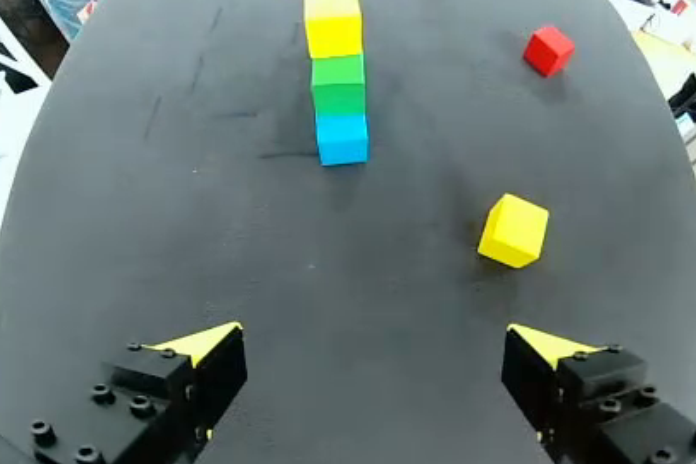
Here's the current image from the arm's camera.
**Question:** If y counts upward from the bottom of the image, does max(y of the red cube located at (548, 53), y of the blue cube located at (340, 132)) equal the y of the red cube located at (548, 53)?
**Answer:** yes

**Question:** On which side should I place a label so it stays clear of the yellow cube located at (514, 234), left or right?
**Answer:** left

**Question:** To tow the red cube located at (548, 53) farther from the green cube located at (335, 75), which way should the robot drag it, right or left?
**Answer:** right

**Question:** With y measured upward from the image's bottom edge, which of the yellow cube located at (514, 234) or the blue cube located at (340, 132) comes first when sorting by y descending?
**Answer:** the blue cube

**Question:** In this photo, which way should my eyes move to go from the yellow cube located at (514, 234) to the green cube located at (335, 75), right or left?
**Answer:** left

**Question:** Of the blue cube located at (340, 132) or the red cube located at (548, 53), which would a left-moving sweep hit last?
**Answer:** the blue cube

